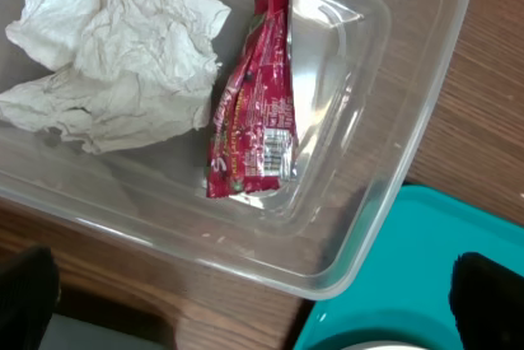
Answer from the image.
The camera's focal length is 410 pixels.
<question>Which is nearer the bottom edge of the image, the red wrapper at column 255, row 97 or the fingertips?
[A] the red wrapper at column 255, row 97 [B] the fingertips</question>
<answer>B</answer>
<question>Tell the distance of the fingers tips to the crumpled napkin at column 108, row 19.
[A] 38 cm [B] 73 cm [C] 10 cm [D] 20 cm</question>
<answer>D</answer>
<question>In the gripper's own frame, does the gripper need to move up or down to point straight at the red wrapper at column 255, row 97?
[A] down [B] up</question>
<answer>A</answer>
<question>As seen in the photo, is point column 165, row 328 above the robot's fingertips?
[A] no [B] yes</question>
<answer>A</answer>
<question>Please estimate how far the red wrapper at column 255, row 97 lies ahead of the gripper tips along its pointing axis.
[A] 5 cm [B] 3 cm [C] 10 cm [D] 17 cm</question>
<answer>D</answer>
